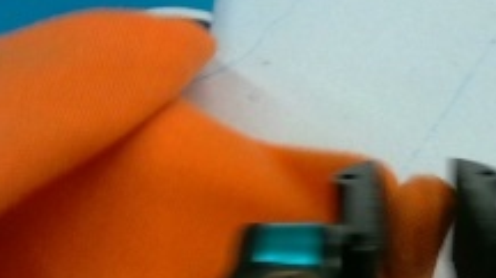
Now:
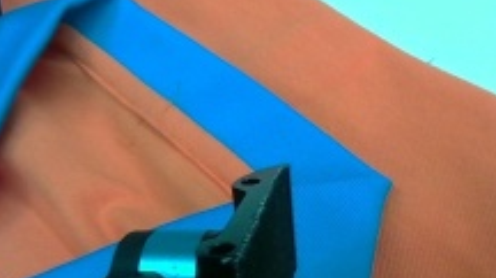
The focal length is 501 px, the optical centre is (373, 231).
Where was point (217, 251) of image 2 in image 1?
on the gripper
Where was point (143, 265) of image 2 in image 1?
on the gripper
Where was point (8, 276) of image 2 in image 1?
out of view
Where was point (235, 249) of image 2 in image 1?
on the gripper
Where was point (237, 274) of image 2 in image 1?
on the gripper
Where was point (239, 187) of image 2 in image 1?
on the gripper
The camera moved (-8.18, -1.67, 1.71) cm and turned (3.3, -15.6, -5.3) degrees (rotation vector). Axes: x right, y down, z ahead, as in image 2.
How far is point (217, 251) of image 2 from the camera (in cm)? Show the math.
Same point in image 1: it moves with the camera, so can't triangulate
Depth: about 7.6 cm
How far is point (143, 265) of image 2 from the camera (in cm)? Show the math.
Same point in image 1: it moves with the camera, so can't triangulate
Depth: about 8.0 cm
